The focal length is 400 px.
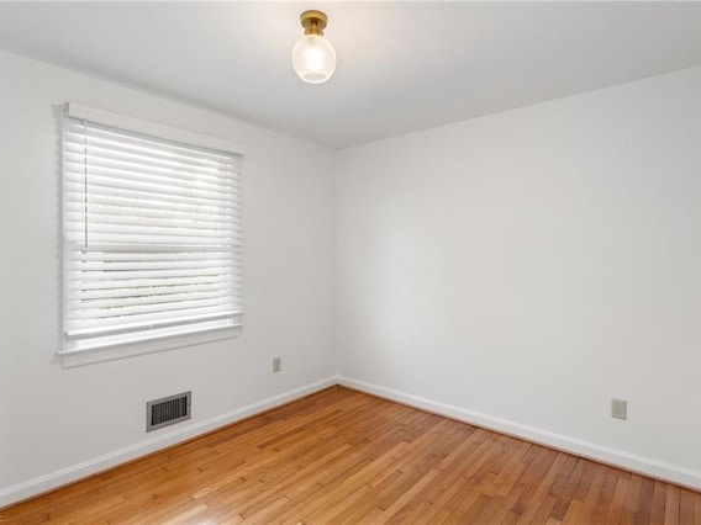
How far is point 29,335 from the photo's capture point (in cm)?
223

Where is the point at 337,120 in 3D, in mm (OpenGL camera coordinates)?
(-100, 1127, -3179)

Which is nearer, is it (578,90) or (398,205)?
(578,90)

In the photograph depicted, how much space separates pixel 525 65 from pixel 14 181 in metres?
2.87

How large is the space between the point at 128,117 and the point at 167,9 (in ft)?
3.25

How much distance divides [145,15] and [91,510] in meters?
2.45

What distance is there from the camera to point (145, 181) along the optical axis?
265 cm

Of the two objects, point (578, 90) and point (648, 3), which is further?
point (578, 90)

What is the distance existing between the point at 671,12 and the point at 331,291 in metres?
3.14

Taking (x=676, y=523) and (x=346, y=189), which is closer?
(x=676, y=523)

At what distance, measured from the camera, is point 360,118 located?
315 cm

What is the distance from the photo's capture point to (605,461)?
2526 mm

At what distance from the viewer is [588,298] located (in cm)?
261

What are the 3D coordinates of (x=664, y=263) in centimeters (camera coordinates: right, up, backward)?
(185, 0, -234)

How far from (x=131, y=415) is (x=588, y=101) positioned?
3594mm

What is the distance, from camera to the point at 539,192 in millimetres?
2807

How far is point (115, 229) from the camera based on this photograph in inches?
99.1

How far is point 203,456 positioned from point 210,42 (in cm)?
248

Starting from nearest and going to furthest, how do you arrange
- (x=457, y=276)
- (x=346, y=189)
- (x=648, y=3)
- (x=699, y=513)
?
(x=648, y=3), (x=699, y=513), (x=457, y=276), (x=346, y=189)

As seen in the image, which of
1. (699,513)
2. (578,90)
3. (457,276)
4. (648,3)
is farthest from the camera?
(457,276)

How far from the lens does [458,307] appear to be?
3.23 meters

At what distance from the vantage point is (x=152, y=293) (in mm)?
2707

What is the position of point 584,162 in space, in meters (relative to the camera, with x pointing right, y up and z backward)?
(1.54, 0.66, -2.61)
